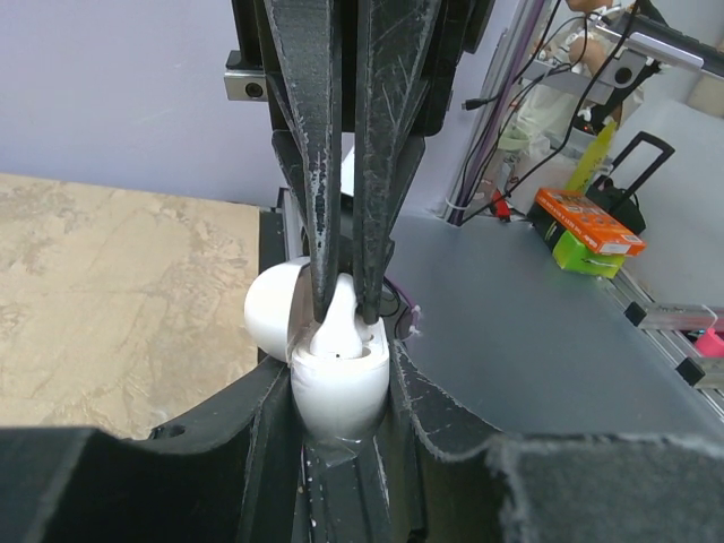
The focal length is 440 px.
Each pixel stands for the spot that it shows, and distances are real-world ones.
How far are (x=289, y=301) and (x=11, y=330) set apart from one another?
1.376 ft

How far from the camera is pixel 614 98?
0.732m

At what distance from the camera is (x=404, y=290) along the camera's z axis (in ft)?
1.916

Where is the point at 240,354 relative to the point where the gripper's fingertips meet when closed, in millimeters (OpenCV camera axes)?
(-121, 55, 292)

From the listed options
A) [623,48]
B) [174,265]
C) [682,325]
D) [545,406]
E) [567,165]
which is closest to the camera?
[545,406]

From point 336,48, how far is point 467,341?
0.470 m

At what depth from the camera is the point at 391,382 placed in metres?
0.104

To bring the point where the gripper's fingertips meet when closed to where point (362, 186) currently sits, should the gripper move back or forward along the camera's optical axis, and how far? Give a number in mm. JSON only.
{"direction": "back", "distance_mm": 45}

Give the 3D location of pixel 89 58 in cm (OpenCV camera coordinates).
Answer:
(-36.0, -27.9, 56.2)

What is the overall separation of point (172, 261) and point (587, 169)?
745mm

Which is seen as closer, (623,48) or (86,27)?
(86,27)

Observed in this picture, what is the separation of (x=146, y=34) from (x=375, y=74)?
1.970 ft

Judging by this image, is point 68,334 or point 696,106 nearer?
point 68,334

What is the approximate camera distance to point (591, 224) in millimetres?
730

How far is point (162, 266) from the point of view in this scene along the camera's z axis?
51.4cm

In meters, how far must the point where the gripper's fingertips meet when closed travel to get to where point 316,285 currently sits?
0.047

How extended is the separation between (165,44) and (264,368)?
610 millimetres

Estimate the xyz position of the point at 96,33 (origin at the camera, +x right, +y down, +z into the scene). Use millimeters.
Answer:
(-342, -303, 547)

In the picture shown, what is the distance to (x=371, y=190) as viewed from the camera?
0.337 feet

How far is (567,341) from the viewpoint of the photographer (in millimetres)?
587

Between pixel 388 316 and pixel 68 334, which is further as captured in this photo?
pixel 388 316

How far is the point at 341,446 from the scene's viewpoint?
0.106 metres

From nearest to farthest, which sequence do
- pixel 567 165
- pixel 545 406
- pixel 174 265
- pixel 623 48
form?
pixel 545 406
pixel 174 265
pixel 623 48
pixel 567 165

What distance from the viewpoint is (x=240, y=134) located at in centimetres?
65.5

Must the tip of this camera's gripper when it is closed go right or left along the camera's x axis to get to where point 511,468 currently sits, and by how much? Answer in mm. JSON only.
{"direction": "right", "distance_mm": 19}

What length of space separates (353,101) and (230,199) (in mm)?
648

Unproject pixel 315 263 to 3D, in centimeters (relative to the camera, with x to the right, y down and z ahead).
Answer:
(-1.3, -0.3, 10.6)
